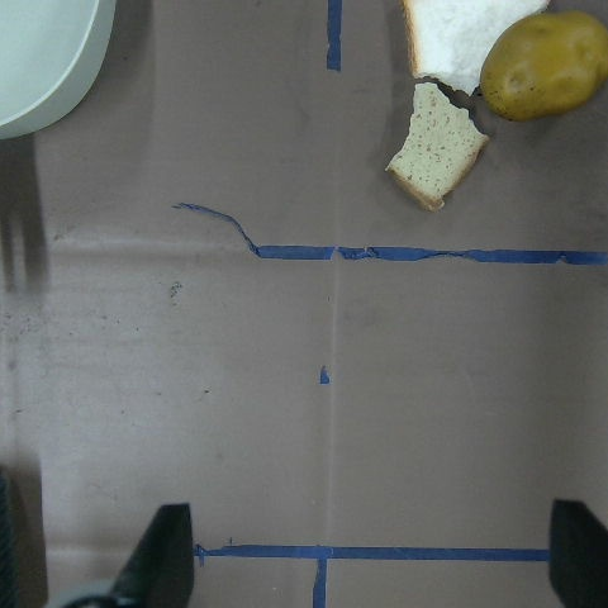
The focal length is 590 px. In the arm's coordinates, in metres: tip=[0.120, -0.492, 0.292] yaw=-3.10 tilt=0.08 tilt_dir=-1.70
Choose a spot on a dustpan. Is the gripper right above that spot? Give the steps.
Dustpan: pixel (6, 66)
Spot straight below the gripper: (337, 365)
Gap right in the image ≈ -0.238 m
Gap up in the image ≈ 0.229 m
Image right, in the arm's axes = (cos(yaw), sin(yaw)) = (cos(-3.10), sin(-3.10)) = (-0.999, -0.042)
Image up, in the arm's axes = (-sin(yaw), cos(yaw)) = (0.042, -0.999)
Move = gap right · image right + gap up · image up = -0.238 · (-0.999, -0.042) + 0.229 · (0.042, -0.999) = (0.247, -0.219) m
New position = tip + move = (0.120, -0.492) + (0.247, -0.219) = (0.367, -0.711) m
Distance to move = √(0.247² + (-0.219)²) = 0.330 m
Lined up (within 0.02 m)? 0.330 ≥ 0.02, so no
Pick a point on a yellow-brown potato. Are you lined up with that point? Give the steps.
Yellow-brown potato: pixel (552, 60)
Spot straight below the gripper: (337, 365)
Gap right in the image ≈ 0.144 m
Gap up in the image ≈ 0.206 m
Image right, in the arm's axes = (cos(yaw), sin(yaw)) = (cos(-3.10), sin(-3.10)) = (-0.999, -0.042)
Image up, in the arm's axes = (-sin(yaw), cos(yaw)) = (0.042, -0.999)
Move = gap right · image right + gap up · image up = 0.144 · (-0.999, -0.042) + 0.206 · (0.042, -0.999) = (-0.135, -0.212) m
New position = tip + move = (0.120, -0.492) + (-0.135, -0.212) = (-0.015, -0.704) m
Distance to move = √((-0.135)² + (-0.212)²) = 0.251 m
Lined up (within 0.02 m)? 0.251 ≥ 0.02, so no
